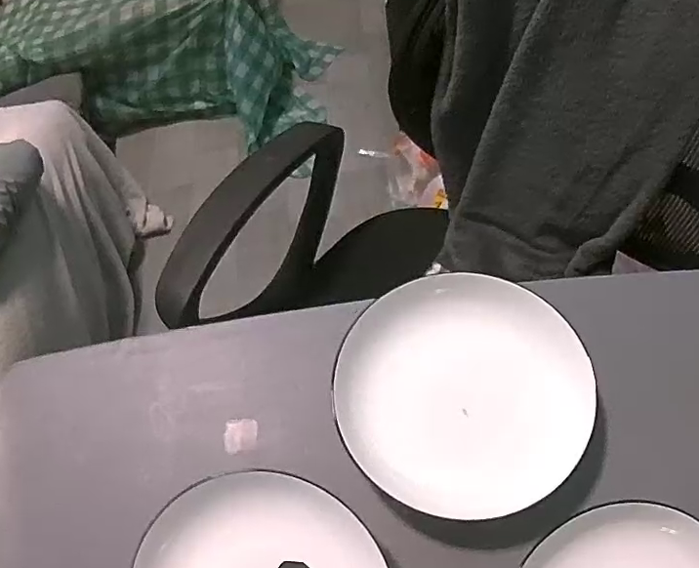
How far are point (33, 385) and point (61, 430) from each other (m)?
roughly 0.052 m
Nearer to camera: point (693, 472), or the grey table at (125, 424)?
point (693, 472)
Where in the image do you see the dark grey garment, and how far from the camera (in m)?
(572, 61), 0.514 m
